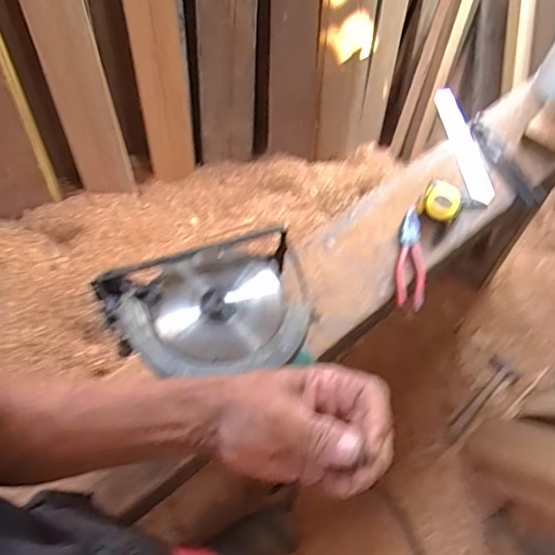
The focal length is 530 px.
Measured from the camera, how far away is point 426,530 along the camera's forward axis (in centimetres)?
126.4

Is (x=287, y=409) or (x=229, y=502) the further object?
(x=229, y=502)

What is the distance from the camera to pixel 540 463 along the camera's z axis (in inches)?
45.79

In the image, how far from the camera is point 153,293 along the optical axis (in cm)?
63.8

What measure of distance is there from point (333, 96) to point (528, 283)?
0.807 metres

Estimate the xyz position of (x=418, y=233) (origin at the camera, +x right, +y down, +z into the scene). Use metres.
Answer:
(0.248, -0.078, 0.934)

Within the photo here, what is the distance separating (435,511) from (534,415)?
1.130 ft

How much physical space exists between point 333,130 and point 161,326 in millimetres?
987

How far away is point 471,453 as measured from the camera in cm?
131.6

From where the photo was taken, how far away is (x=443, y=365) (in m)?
1.467

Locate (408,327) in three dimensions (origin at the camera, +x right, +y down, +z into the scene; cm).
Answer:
(37.2, 14.3, 150.9)

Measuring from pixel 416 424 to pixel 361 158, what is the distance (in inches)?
28.97

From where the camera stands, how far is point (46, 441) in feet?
1.307

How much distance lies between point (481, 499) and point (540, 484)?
0.528ft

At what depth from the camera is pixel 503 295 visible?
1556 millimetres

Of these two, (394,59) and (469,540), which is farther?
(394,59)

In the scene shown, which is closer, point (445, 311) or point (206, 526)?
point (206, 526)

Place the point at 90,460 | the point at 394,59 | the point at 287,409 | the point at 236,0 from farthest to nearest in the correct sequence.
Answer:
the point at 394,59
the point at 236,0
the point at 90,460
the point at 287,409

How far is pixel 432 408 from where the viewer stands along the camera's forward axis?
4.667 feet

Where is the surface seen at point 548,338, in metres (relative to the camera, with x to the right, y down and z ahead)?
(0.773, 0.174, 1.514)

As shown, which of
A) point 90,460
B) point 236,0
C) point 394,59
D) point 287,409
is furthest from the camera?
point 394,59

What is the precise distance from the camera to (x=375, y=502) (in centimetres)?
131.9

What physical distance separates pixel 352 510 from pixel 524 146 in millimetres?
925
